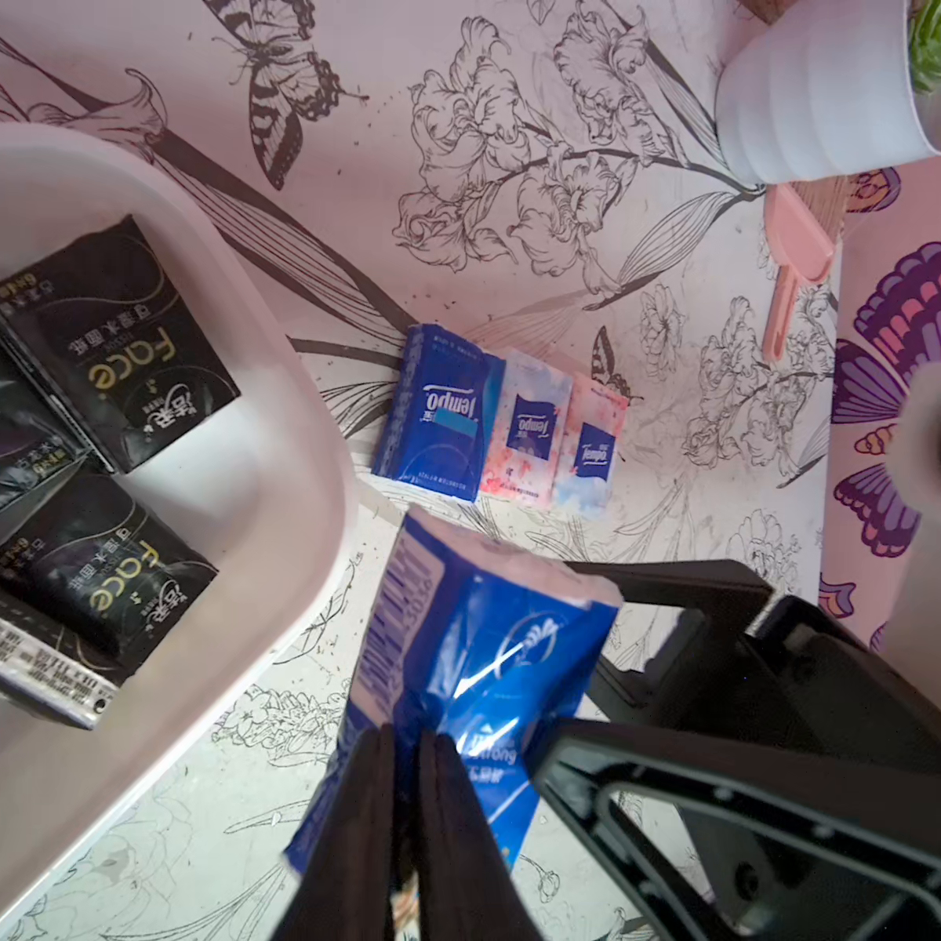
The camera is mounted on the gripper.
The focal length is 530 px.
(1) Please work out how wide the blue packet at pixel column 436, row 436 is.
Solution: 51 mm
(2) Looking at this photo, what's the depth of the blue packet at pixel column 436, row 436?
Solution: 249 mm
